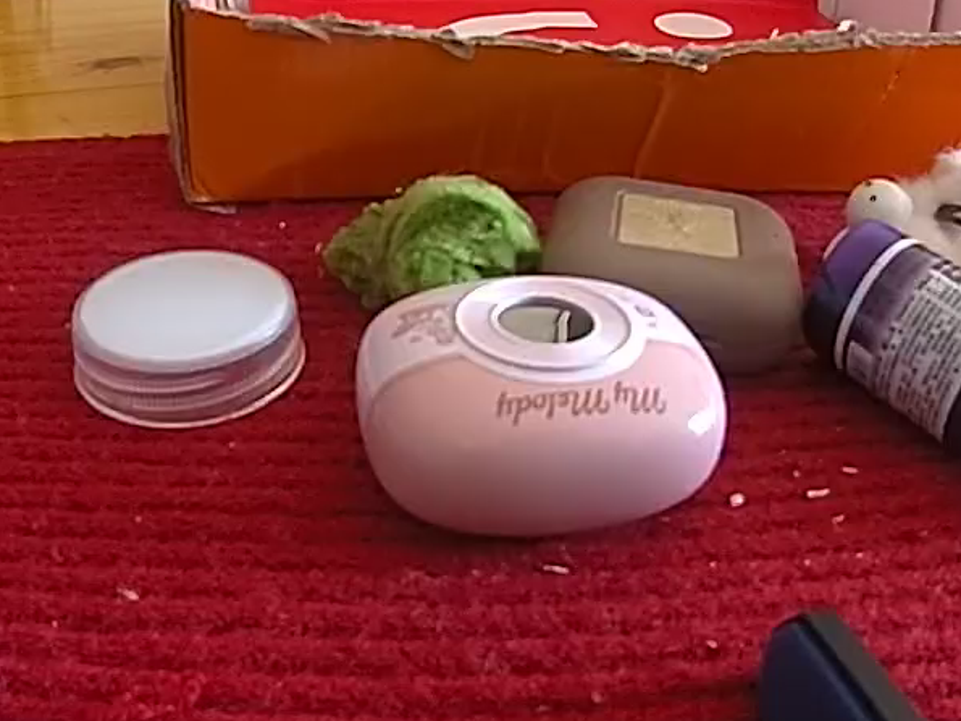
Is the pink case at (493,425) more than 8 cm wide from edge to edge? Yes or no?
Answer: no
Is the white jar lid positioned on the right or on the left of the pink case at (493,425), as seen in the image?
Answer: left
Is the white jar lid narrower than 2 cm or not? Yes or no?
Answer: no
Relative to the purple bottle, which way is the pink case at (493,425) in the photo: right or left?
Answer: left
